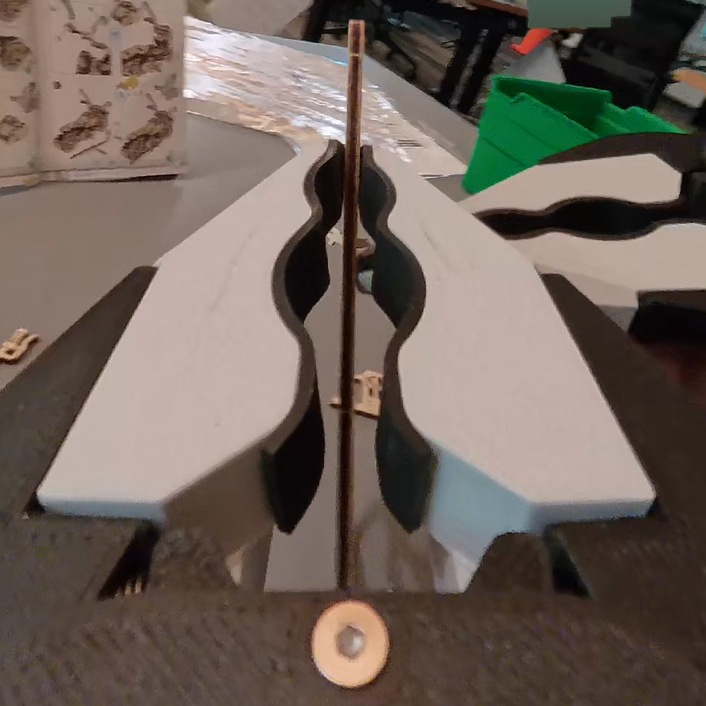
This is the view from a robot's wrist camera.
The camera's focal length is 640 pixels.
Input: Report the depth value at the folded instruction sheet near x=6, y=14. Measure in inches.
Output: Approx. 11.7 in
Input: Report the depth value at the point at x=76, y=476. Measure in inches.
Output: Approx. 2.8 in
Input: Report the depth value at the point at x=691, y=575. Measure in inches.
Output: Approx. 2.5 in
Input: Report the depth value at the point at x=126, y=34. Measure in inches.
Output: Approx. 13.5 in
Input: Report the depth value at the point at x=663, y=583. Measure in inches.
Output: Approx. 2.5 in
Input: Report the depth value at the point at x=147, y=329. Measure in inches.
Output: Approx. 3.4 in
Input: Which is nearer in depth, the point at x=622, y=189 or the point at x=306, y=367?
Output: The point at x=306, y=367
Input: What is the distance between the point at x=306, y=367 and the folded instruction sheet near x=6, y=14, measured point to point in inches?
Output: Approx. 12.9 in
